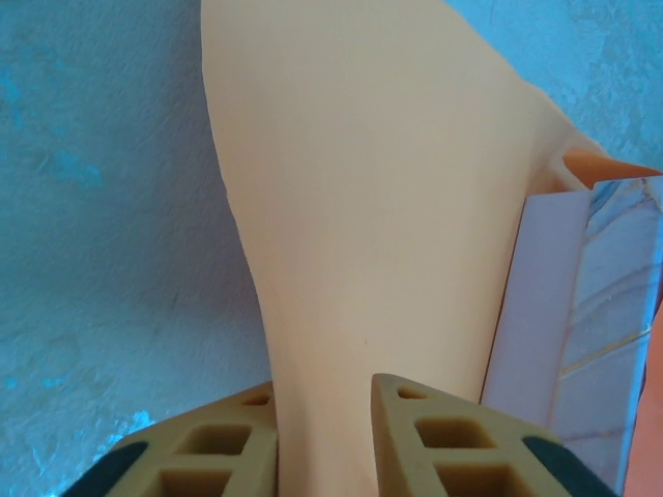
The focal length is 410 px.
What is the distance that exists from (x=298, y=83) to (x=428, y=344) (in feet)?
0.428

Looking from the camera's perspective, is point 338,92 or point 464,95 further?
point 464,95

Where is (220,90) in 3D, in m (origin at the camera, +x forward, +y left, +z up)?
(0.141, 0.038, 0.055)

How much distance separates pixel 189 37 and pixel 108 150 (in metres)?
0.048

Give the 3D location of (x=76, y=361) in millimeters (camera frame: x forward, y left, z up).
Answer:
(122, 77, -35)

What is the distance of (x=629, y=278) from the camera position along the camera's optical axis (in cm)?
15.6

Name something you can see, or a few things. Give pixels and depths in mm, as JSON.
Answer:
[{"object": "gift box", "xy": [611, 300], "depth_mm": 158}]

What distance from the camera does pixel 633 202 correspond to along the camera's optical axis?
164mm

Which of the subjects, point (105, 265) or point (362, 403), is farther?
point (362, 403)

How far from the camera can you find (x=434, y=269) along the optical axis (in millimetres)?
195

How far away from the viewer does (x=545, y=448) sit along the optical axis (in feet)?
0.198

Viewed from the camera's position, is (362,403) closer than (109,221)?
No

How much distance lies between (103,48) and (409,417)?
13.4 centimetres

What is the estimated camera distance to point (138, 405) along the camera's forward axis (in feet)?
0.430

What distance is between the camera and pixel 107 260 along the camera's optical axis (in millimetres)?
125

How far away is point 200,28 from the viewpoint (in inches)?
5.42

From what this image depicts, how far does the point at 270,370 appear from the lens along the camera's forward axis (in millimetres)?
152

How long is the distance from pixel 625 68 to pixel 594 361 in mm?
248
